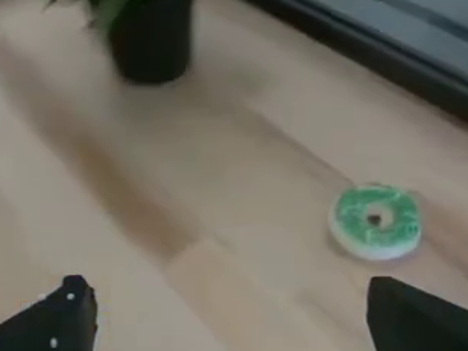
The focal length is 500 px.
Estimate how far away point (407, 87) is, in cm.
35.9
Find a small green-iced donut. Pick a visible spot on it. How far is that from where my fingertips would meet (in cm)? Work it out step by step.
Where the fingertips would meet: at (234, 296), depth ≈ 10.9 cm
Small green-iced donut: at (376, 221), depth ≈ 27.3 cm
Ahead = object depth − fingertip depth = 27.3 − 10.9 = 16.4 cm
Right of the fingertips ≈ 9.4 cm
Down from the fingertips ≈ -1.3 cm
Straight-line distance = √(ahead² + right² + down²) = √(16.4² + 9.4² + (-1.3)²) = 18.9 cm
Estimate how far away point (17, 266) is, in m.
0.29
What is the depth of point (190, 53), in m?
0.39
